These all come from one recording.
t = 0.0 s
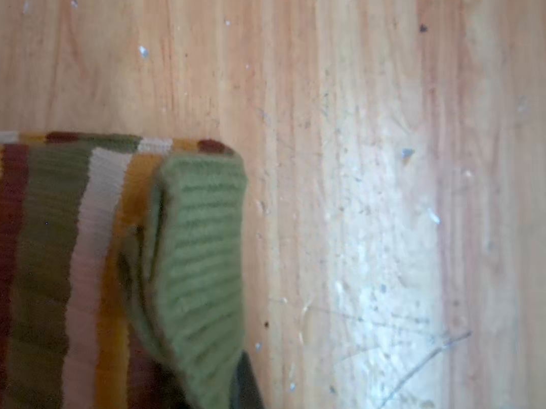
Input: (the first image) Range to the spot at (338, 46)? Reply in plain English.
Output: The spot at (338, 46) sits about 11.0cm away.
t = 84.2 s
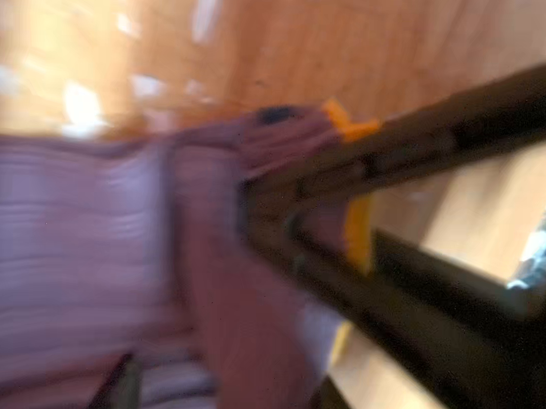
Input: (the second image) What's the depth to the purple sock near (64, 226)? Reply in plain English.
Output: 8.2cm, roughly.
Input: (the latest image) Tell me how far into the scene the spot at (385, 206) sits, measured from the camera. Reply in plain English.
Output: Approximately 11.8cm.
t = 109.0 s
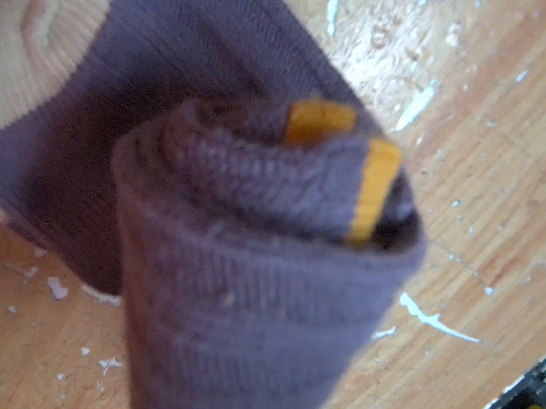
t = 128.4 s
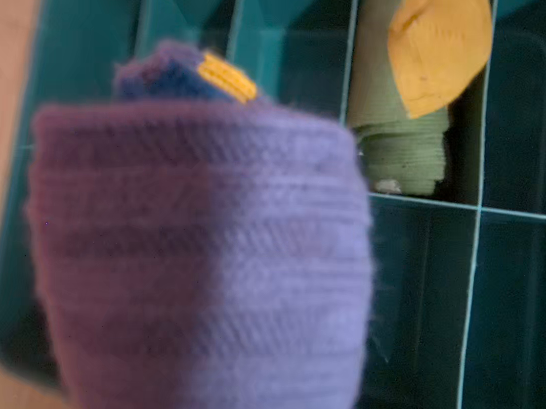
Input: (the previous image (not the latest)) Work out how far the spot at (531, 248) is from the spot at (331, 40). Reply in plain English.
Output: The distance is about 11.5cm.
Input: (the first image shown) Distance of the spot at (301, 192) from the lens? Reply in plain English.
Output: Looks like 10.7cm.
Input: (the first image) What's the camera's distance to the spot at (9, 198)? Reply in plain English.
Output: 9.3cm from the camera.
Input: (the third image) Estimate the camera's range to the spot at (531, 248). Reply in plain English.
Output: That's 15.3cm.
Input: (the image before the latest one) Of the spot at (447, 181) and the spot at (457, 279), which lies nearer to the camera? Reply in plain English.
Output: The spot at (447, 181) is nearer.
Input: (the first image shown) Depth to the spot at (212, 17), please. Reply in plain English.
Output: I'd estimate 10.5cm.
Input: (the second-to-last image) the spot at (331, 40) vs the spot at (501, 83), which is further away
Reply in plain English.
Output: The spot at (501, 83) is deeper.
